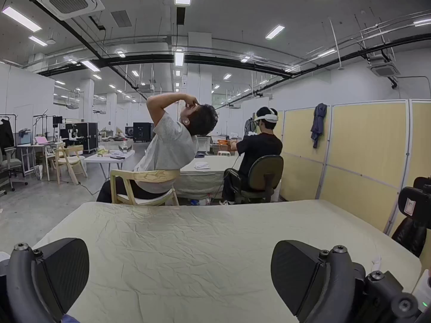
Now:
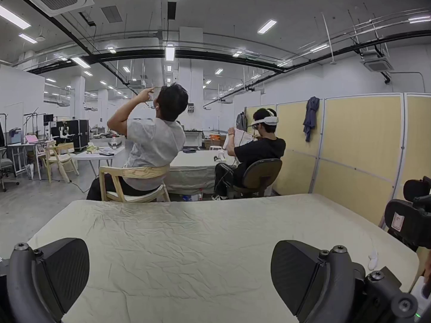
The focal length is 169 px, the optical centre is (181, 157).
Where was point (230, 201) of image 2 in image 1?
[238, 206]
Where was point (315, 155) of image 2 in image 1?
[322, 161]
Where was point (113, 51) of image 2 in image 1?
[123, 55]
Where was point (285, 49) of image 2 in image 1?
[293, 54]
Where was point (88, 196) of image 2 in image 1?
[98, 198]
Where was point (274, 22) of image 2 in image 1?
[282, 27]
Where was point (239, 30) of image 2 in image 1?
[247, 36]
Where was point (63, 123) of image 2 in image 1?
[72, 125]
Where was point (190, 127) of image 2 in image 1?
hidden
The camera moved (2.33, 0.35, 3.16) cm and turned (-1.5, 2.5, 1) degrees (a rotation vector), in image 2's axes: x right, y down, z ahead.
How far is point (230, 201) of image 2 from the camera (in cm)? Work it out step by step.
Match in image 1: (238, 206)
Lens distortion: small
Corrected for the turn = (238, 206) rotated by (1.5, -2.5, -1) degrees = (230, 200)
Disparity in y = 200 - 201 = -1 px, too small to triangulate
Depth ≈ 111.9 cm
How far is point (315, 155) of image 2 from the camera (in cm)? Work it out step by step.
Match in image 1: (322, 161)
Lens distortion: too large to triangulate
Depth ≈ 153.8 cm
